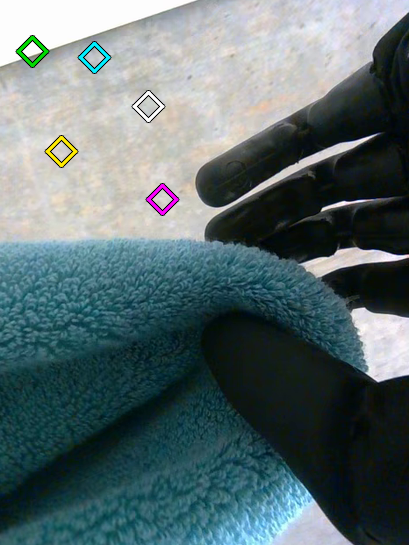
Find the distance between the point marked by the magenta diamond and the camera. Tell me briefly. Approximately 68 cm.
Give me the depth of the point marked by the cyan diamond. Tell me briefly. Close to 65 cm.
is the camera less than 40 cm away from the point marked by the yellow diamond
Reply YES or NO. NO
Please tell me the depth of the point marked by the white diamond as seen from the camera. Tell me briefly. It's roughly 67 cm from the lens.
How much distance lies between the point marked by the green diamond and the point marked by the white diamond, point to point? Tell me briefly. 22 cm or so.
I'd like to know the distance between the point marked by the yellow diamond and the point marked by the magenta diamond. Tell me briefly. Close to 21 cm.
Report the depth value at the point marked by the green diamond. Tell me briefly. Depth: 61 cm.
